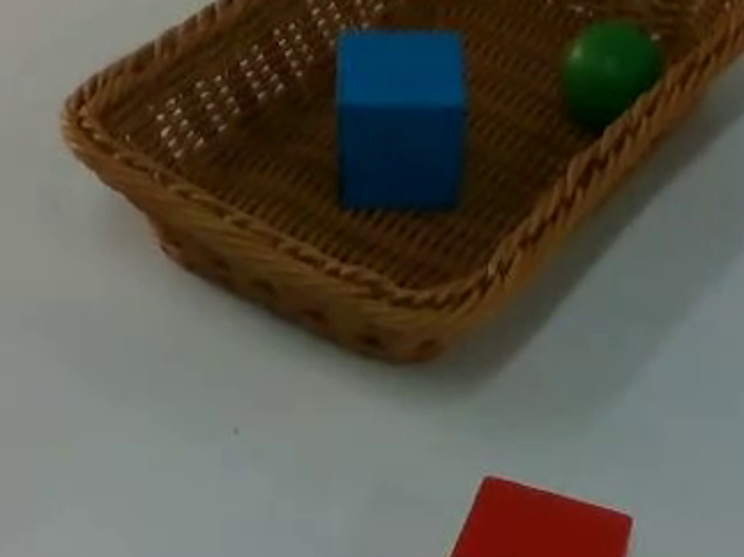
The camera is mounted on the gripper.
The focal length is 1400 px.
If a flashlight at the green ball were aimed straight at the blue cube at pixel (401, 77), which way across the photo would its beam point, left or right?
left

If a cover slid in from the right edge of the image, would the green ball be hidden after or before the blue cube at pixel (401, 77)?
before

